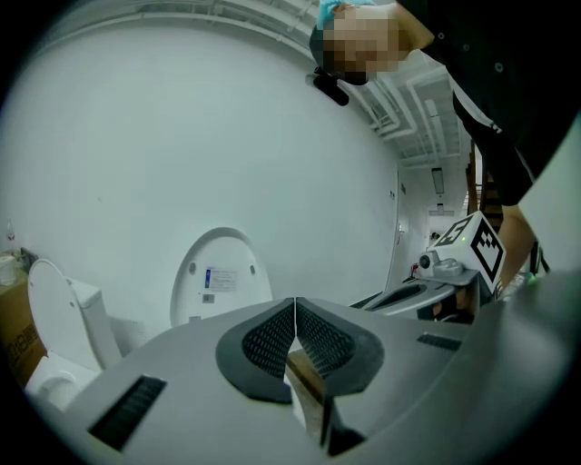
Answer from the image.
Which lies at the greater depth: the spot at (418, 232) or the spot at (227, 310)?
spot at (418, 232)

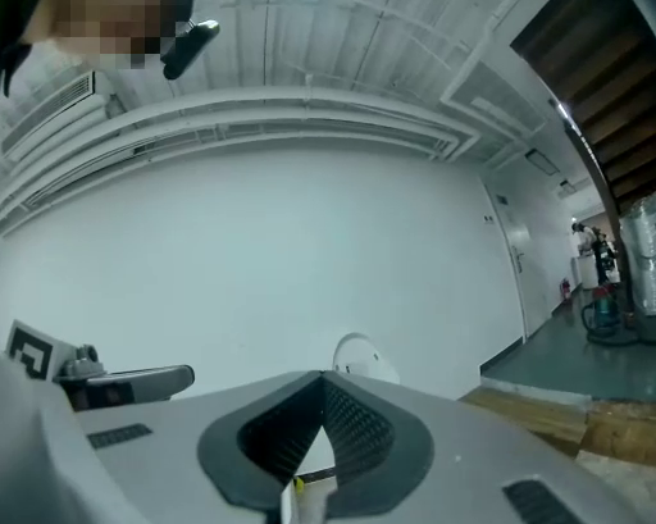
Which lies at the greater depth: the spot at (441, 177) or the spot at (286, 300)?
spot at (441, 177)

